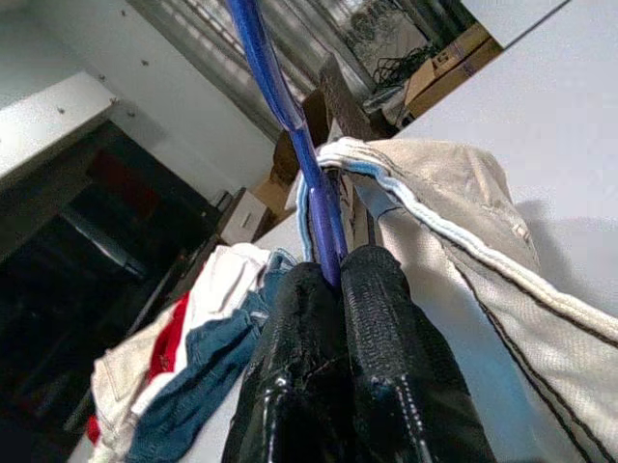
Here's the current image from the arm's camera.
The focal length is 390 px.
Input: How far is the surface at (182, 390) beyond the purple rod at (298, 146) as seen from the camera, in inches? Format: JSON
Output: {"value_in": 25.6}
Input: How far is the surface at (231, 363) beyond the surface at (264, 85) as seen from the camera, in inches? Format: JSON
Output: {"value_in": 25.2}
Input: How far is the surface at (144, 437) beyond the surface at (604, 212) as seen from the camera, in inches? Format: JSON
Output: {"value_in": 13.9}
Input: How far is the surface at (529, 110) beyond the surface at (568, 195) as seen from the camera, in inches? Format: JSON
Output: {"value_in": 6.1}
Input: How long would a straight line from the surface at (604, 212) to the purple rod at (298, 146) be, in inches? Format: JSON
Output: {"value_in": 15.7}
